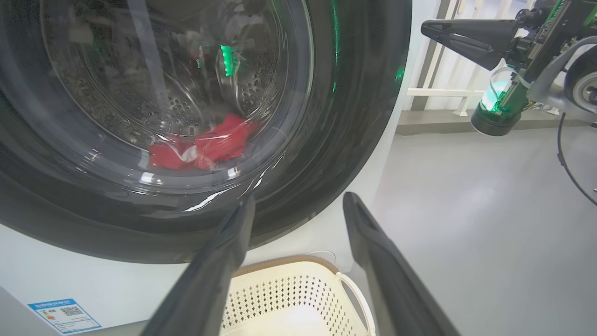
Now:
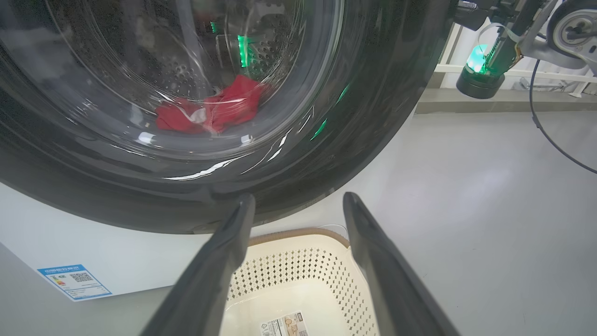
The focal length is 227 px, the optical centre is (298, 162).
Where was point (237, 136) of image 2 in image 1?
[226, 171]
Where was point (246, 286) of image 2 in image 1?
[237, 316]
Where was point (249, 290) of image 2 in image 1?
[239, 319]
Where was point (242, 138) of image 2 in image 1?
[229, 171]
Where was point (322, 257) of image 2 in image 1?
[312, 284]
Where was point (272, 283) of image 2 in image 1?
[263, 311]
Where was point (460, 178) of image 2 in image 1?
[445, 197]
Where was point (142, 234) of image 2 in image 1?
[133, 267]
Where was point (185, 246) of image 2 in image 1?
[175, 277]
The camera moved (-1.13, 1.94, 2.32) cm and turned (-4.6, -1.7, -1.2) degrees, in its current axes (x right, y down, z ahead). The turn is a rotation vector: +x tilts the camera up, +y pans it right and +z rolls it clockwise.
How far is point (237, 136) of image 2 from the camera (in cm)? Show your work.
Same point in image 1: (226, 171)
Lens distortion: small
With the camera's turn undone = (226, 171) rotated by (4.6, 1.7, 1.2) degrees = (233, 151)
Shift in y = 151 − 136 = 15 px
Pixels from centre = 151 − 162 = -11 px
Depth = (focal length × move down − pixels from centre × move ahead) / shift = (227 × 1.94 − (-11) × 2.32) / 15 = (440.38 − (-25.52)) / 15 = 465.9 / 15 = 31.1 cm
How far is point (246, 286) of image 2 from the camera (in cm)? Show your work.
Same point in image 1: (237, 316)
Lens distortion: small
With the camera's turn undone = (237, 316) rotated by (4.6, 1.7, 1.2) degrees = (244, 289)
Shift in y = 289 − 286 = 3 px, too small to triangulate
Depth ≈ 41.8 cm
